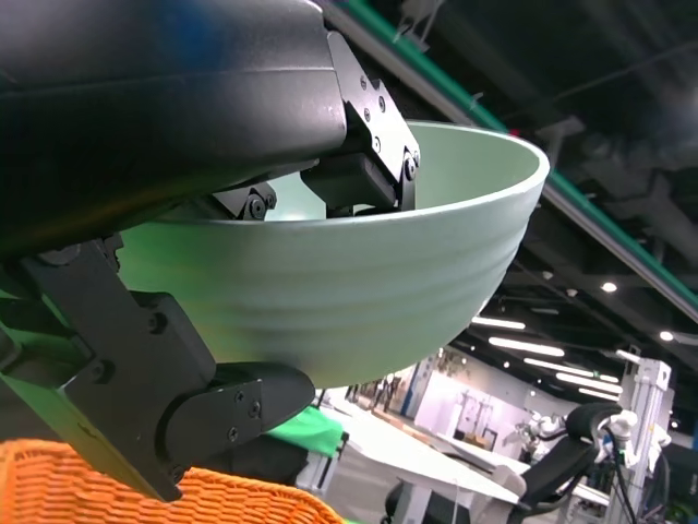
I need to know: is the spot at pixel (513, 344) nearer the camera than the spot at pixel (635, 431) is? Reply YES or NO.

NO

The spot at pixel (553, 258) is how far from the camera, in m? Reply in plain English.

Around 4.8 meters.

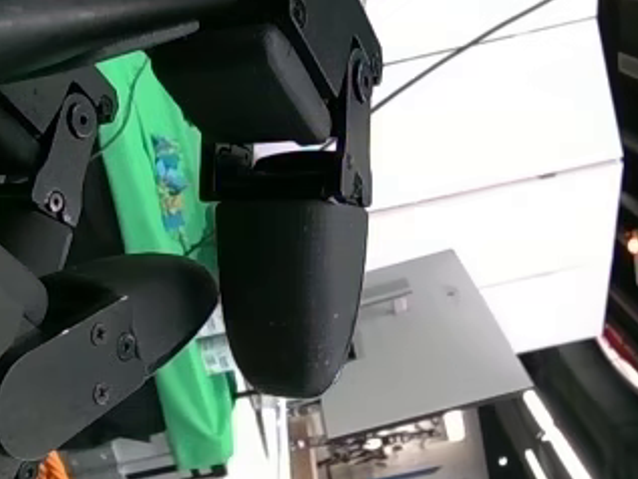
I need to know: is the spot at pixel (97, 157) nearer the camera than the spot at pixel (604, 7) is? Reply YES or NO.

YES

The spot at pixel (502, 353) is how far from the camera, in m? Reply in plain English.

Around 1.4 meters.

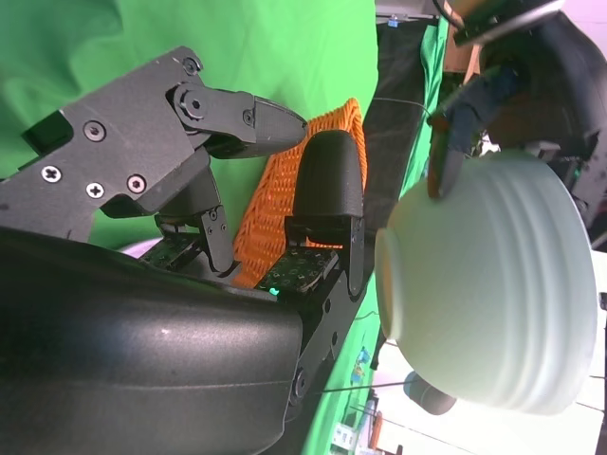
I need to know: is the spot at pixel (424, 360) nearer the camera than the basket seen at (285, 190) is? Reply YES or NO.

YES

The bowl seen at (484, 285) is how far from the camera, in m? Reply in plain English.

Around 0.2 meters.

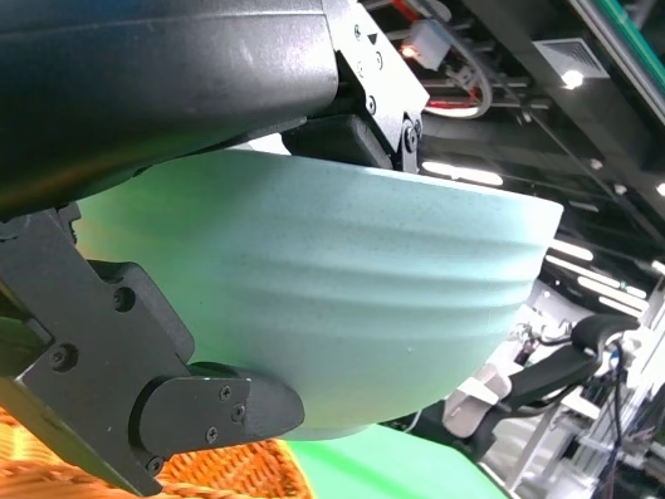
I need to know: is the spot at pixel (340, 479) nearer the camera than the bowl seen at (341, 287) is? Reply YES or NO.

NO

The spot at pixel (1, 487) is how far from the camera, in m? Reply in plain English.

Around 0.2 meters.

